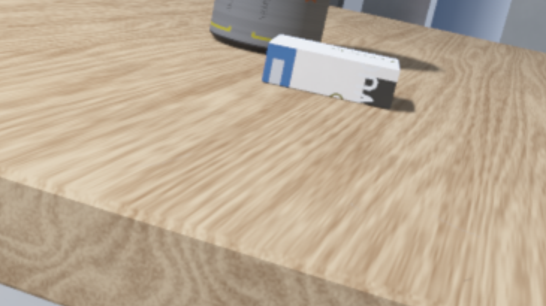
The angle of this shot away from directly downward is 75 degrees.
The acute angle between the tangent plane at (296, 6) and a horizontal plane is 90 degrees.
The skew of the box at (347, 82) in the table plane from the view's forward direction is 85 degrees.
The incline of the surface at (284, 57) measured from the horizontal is 90 degrees.
